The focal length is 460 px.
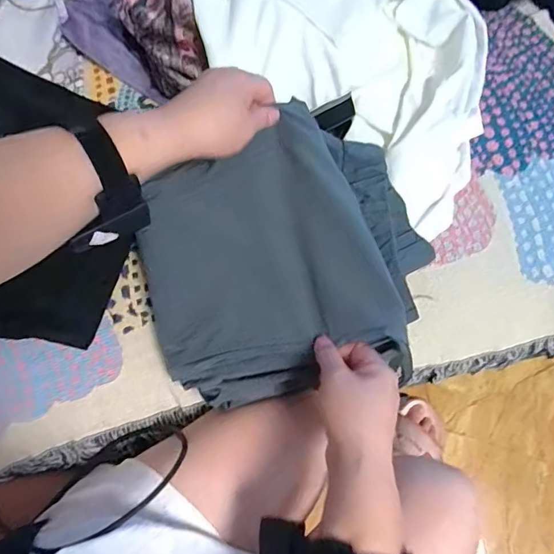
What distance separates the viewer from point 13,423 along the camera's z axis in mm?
443

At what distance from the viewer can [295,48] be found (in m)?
0.478

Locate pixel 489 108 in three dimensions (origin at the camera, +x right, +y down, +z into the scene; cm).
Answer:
(25.8, -20.4, 56.2)

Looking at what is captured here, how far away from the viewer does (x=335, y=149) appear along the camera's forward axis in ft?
1.522

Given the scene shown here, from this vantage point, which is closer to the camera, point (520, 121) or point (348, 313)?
point (348, 313)

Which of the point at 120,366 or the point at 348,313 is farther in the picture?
the point at 120,366

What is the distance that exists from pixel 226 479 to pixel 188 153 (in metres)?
0.272

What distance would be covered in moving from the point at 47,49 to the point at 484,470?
3.099 feet

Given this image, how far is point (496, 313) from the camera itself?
49.6cm

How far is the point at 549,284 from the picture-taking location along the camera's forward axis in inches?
19.40

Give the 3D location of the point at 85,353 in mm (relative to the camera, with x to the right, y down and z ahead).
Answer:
(-195, 78, 457)

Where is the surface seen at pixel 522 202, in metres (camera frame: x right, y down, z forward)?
(0.277, -0.084, 0.522)

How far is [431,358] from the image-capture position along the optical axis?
486 mm

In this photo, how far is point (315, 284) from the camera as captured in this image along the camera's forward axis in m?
0.423

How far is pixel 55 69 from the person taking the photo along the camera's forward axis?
1.717 ft

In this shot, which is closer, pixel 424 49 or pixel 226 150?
pixel 226 150

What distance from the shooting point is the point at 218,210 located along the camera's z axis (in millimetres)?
440

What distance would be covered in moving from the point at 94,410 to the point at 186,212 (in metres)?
0.219

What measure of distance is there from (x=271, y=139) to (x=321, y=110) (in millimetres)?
99

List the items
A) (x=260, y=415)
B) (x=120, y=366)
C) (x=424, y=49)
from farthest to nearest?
1. (x=424, y=49)
2. (x=120, y=366)
3. (x=260, y=415)

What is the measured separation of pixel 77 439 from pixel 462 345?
41.3 cm

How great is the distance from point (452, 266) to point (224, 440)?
30.0 centimetres

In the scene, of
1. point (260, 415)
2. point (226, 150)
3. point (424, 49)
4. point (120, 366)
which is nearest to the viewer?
point (226, 150)
